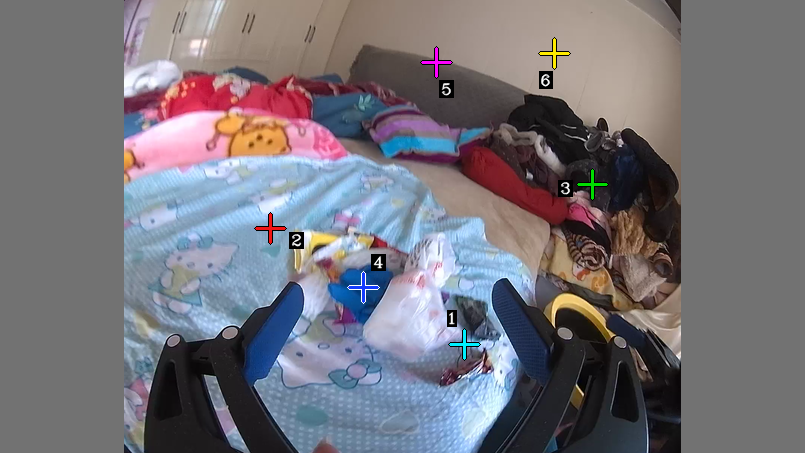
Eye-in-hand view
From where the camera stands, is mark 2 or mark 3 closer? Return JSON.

{"value": "mark 2"}

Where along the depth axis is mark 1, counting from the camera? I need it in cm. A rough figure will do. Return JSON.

{"value_cm": 24}

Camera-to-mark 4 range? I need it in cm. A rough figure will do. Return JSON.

{"value_cm": 20}

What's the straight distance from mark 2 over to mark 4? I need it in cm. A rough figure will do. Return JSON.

{"value_cm": 18}

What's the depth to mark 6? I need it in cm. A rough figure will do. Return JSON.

{"value_cm": 109}

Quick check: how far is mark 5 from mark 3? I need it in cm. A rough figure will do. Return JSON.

{"value_cm": 150}

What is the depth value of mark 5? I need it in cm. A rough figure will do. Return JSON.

{"value_cm": 153}

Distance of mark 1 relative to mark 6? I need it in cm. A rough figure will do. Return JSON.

{"value_cm": 200}

